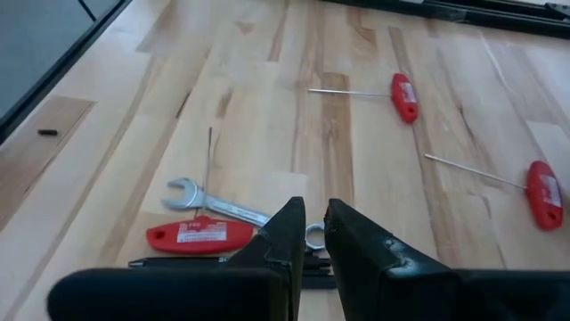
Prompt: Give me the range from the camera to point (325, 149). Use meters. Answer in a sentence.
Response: The camera sees point (325, 149) at a depth of 0.289 m.

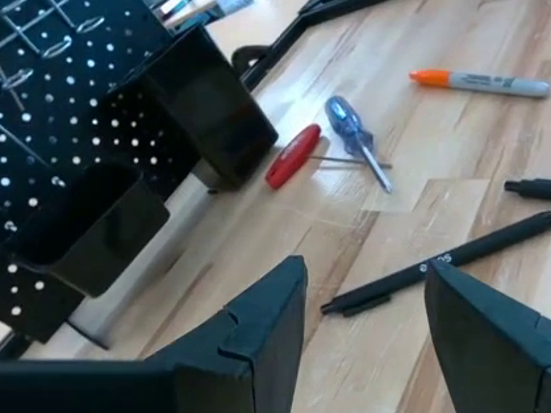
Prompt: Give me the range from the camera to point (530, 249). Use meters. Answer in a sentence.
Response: The camera sees point (530, 249) at a depth of 0.208 m.

